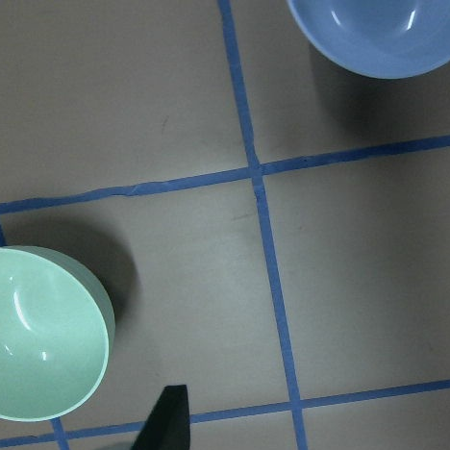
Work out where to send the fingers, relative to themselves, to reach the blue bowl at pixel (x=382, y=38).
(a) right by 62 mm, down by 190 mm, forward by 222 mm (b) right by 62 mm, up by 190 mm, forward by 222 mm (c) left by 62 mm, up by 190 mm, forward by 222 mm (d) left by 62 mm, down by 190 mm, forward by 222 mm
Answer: (b)
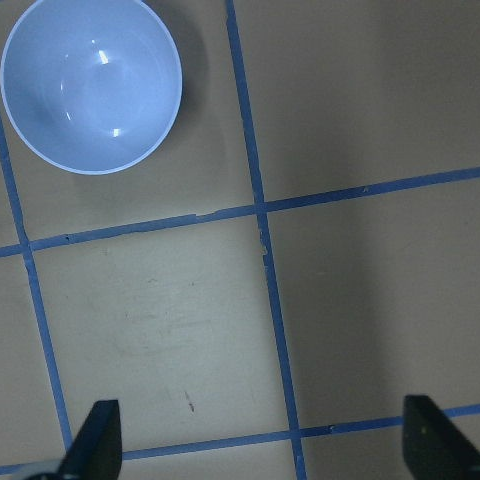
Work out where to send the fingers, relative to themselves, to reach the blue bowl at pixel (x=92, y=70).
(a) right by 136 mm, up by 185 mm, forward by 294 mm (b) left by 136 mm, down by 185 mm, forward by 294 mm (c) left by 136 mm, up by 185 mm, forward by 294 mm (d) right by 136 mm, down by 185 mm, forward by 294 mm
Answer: (c)
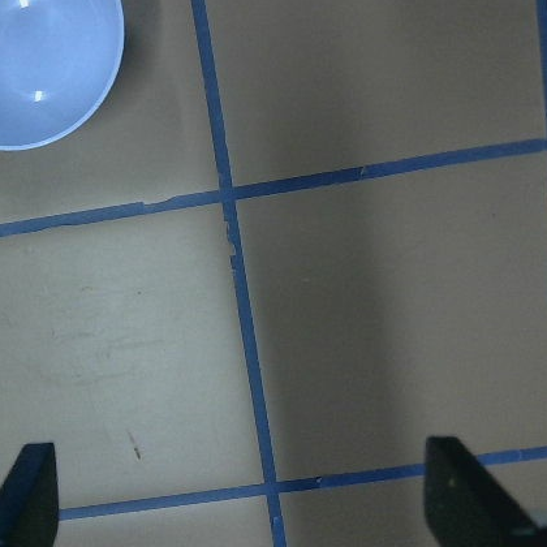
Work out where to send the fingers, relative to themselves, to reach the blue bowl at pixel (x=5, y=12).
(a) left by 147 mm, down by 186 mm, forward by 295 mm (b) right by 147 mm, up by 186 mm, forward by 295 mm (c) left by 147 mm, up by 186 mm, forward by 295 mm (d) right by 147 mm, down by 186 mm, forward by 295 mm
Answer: (c)
